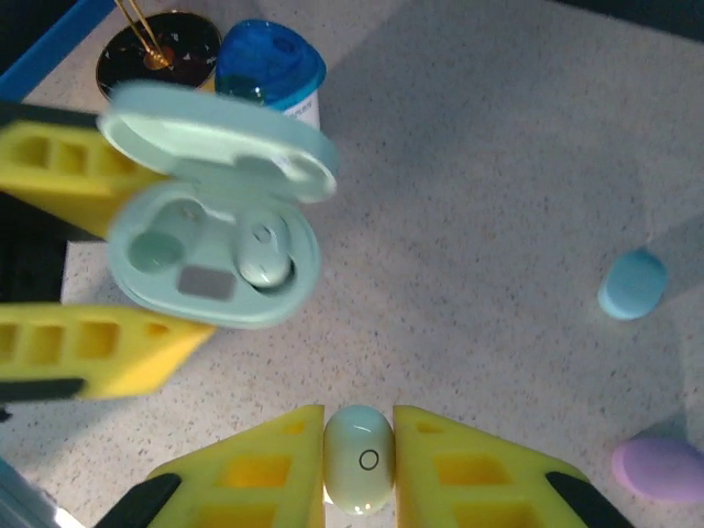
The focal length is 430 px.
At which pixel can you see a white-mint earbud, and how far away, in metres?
(362, 468), 0.084 metres

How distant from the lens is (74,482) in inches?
14.05

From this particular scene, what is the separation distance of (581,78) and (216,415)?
496 mm

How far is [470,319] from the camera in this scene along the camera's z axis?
374 millimetres

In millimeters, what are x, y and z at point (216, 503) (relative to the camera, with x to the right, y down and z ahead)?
(-19, 32, 58)

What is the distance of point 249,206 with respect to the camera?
12.6 centimetres

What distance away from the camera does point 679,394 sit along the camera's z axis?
1.104ft

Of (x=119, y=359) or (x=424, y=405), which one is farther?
(x=424, y=405)

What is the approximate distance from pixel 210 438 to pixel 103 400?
0.107 meters

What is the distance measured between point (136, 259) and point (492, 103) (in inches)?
16.93

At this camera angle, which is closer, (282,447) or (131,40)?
(282,447)

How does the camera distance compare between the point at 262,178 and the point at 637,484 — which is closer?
the point at 262,178

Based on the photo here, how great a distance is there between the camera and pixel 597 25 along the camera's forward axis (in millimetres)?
481

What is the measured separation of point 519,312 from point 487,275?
0.042 meters

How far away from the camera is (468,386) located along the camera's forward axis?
35.5 centimetres

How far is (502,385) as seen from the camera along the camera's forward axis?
0.352m

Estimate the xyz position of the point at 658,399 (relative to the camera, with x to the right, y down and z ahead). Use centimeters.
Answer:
(24.1, 10.4, 33.6)

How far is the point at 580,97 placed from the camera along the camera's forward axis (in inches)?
17.63
